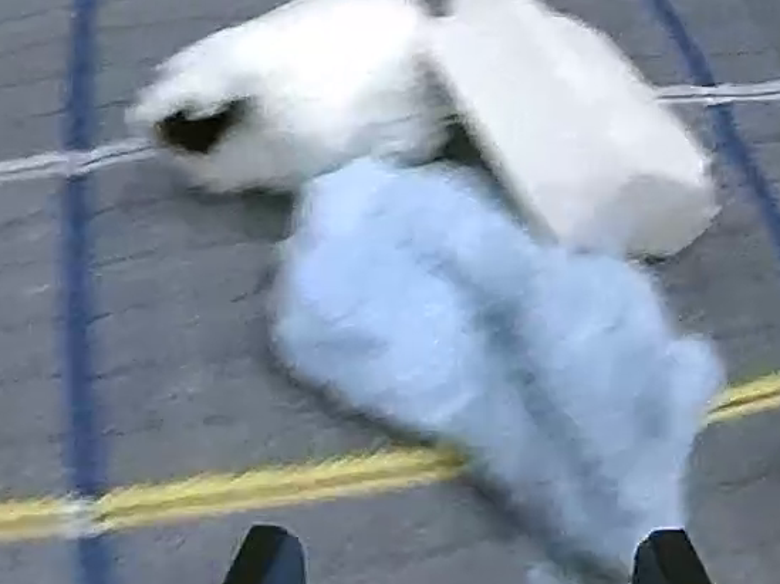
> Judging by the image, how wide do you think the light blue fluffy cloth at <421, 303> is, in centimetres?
5.3 cm
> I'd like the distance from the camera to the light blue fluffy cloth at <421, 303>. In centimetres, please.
19.4 cm
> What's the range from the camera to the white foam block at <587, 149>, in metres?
0.191 m
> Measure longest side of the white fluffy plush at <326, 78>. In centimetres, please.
7.4 cm
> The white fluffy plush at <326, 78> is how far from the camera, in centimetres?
20.0 cm
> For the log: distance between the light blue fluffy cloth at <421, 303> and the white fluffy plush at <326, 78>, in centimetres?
5.8 cm
